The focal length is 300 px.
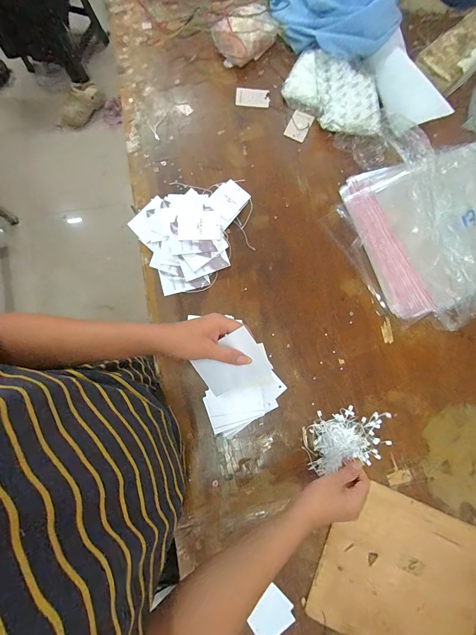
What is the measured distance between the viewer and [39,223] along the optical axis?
4.832ft

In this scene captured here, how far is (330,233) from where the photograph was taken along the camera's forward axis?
2.167 ft

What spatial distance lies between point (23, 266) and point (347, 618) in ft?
5.74

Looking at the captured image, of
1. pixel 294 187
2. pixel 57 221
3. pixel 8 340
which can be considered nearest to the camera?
pixel 8 340

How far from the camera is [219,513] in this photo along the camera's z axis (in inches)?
21.78

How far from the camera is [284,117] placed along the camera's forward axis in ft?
2.37

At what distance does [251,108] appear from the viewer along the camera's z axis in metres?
0.72

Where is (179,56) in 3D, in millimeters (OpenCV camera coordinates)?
(-140, -628, 721)

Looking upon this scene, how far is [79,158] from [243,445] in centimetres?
161.4

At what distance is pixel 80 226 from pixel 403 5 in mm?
1472

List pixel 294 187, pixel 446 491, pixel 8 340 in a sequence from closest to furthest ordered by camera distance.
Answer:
pixel 8 340 < pixel 446 491 < pixel 294 187

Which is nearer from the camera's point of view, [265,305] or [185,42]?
[265,305]

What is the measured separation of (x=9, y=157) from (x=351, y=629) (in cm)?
216.3

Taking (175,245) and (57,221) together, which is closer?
(175,245)

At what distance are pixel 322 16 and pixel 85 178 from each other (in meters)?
1.27

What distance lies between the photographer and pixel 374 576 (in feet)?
1.72

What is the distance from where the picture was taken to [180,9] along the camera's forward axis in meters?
0.74

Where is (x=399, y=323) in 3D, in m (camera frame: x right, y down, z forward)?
(0.335, 0.013, 0.620)

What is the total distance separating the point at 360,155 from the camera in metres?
0.69

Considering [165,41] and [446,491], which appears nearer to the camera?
[446,491]

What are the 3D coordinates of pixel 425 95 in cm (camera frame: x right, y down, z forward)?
(39.2, -46.2, 62.5)

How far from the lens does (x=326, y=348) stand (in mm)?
618

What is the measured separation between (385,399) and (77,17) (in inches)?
84.75
